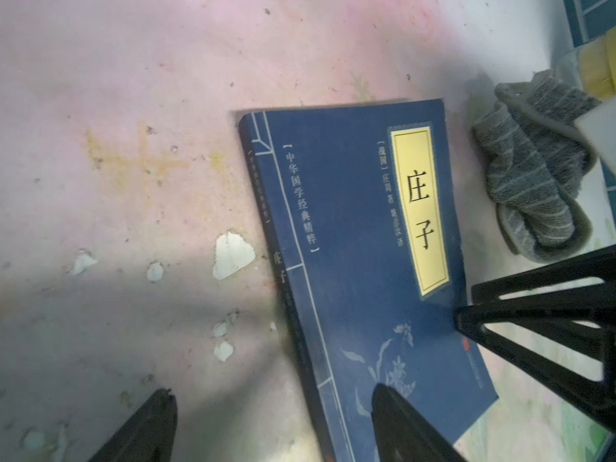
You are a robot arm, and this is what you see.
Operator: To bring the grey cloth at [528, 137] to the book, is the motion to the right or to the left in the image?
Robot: Left
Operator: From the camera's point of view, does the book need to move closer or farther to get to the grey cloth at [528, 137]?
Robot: Farther
